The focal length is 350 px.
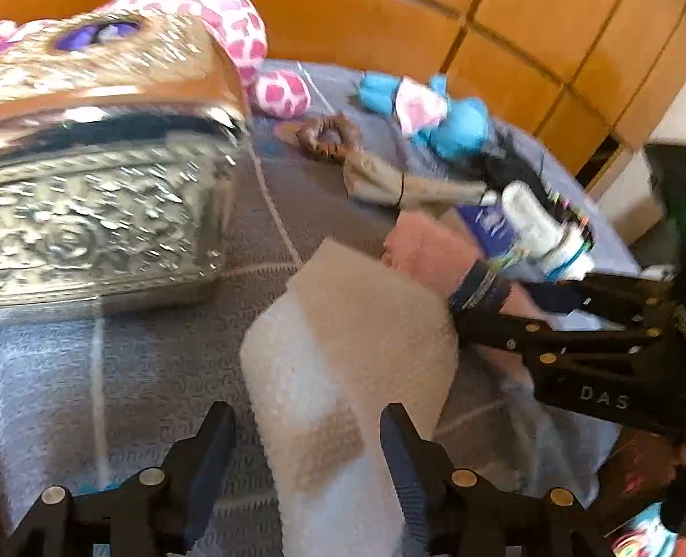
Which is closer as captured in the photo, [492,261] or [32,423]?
[32,423]

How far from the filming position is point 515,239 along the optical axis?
0.808 ft

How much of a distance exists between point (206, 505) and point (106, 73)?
0.433 ft

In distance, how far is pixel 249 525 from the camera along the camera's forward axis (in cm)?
10.2

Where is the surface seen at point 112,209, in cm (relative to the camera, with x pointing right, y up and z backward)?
(-7.3, 2.5, -9.3)

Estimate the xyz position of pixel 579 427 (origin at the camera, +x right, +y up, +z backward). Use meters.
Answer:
(0.177, -0.100, -0.193)

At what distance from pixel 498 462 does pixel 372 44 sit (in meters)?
0.574

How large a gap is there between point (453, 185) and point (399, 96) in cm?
16.0

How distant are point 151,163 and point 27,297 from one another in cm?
8.2

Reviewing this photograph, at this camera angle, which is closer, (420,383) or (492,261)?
(420,383)

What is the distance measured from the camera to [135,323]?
0.441 feet

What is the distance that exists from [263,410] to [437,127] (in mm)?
351

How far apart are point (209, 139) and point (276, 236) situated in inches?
4.28

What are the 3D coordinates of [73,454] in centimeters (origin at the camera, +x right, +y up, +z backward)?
(-10.2, -6.5, -9.0)

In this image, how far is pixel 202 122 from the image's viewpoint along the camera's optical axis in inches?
3.51

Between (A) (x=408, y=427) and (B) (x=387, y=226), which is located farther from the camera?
(B) (x=387, y=226)

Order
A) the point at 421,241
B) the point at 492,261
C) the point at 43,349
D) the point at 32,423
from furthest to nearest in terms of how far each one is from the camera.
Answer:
the point at 492,261 > the point at 421,241 > the point at 43,349 > the point at 32,423

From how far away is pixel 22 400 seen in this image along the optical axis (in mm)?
91

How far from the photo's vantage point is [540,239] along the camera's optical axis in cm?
27.7

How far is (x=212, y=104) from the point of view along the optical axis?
9.0 cm

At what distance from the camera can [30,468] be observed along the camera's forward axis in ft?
0.250

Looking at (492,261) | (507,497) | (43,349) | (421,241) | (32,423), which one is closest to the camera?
(507,497)

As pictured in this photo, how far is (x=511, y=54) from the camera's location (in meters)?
0.546
